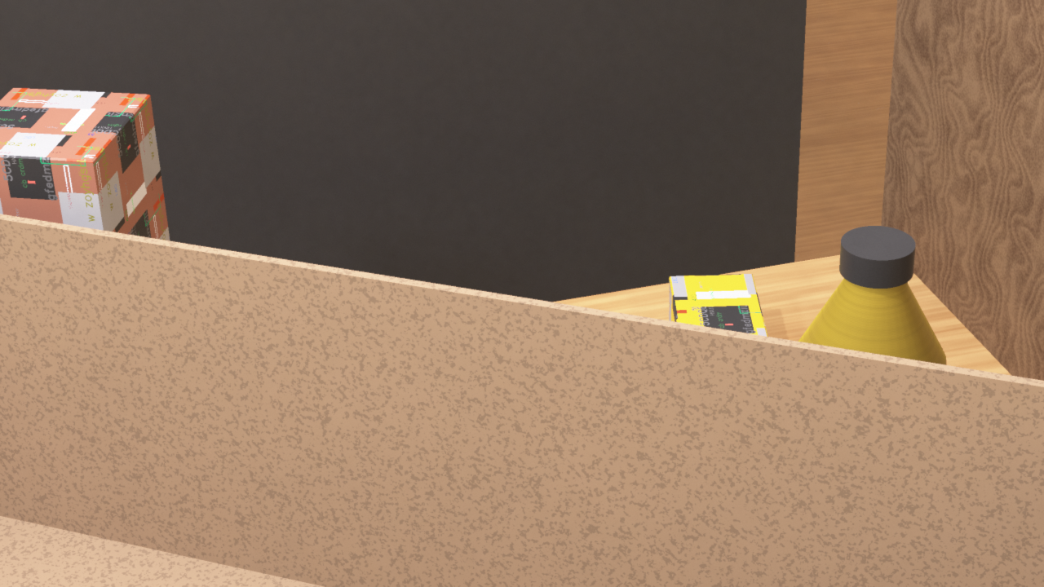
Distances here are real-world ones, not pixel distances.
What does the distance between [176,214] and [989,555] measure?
2.091 ft

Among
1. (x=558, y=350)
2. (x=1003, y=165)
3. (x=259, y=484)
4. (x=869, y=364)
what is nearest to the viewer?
(x=869, y=364)

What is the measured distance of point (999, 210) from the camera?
1.00 m

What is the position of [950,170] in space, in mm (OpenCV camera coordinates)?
(235, -67, 1053)

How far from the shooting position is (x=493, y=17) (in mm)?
1210

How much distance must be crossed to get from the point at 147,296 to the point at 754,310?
34.1 cm

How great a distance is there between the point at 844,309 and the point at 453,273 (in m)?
0.54

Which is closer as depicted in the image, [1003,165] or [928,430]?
[928,430]

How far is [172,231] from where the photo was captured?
1219 mm

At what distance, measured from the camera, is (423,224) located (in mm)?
1266

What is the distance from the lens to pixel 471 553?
2.740 ft

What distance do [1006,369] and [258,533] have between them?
1.356ft

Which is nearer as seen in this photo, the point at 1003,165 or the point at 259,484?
the point at 259,484

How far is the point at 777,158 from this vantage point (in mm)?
1316

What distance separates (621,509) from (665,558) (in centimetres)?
2.8

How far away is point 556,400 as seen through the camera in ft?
2.56

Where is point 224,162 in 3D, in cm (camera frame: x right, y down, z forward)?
(-18.7, -8.2, 120.7)

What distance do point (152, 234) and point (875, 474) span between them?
37.4cm

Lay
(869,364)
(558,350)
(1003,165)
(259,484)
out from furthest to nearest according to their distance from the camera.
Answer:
1. (1003,165)
2. (259,484)
3. (558,350)
4. (869,364)

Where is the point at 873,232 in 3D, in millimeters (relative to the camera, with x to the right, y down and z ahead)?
(145, -25, 789)

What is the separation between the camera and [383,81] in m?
1.21

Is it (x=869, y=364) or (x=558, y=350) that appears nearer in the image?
(x=869, y=364)

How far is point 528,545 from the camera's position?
0.82 metres
